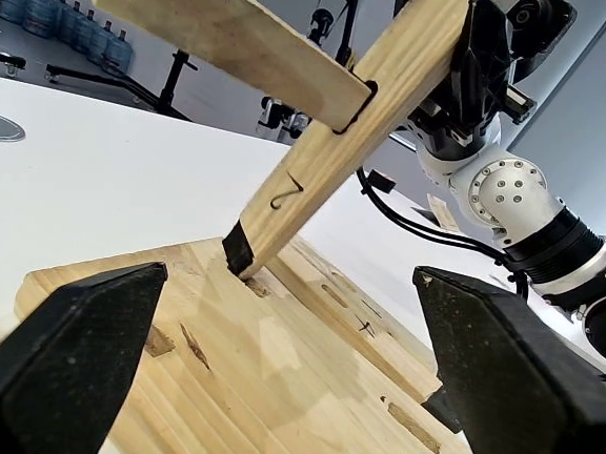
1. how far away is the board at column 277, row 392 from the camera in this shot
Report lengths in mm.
roughly 154 mm
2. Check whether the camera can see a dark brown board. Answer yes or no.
no
